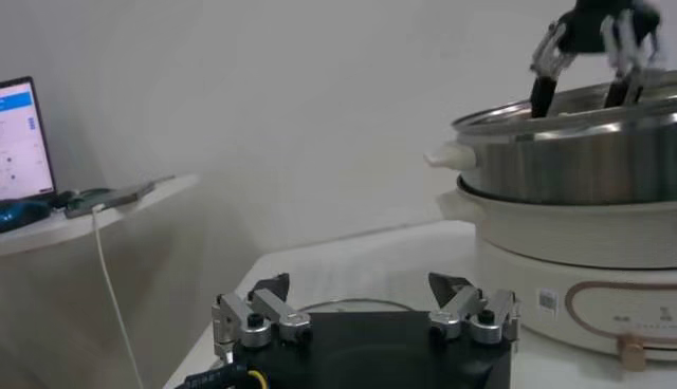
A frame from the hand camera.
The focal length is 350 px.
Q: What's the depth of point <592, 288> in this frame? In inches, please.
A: Approx. 11.3 inches.
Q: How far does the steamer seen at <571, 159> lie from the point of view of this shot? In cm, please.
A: Approx. 26.6 centimetres.
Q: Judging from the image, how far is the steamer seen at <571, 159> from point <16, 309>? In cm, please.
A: Approx. 122.2 centimetres.
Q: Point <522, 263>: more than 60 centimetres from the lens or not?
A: Nope.
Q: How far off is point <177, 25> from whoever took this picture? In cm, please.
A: Approx. 68.5 centimetres.
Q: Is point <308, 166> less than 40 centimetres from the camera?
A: Nope.
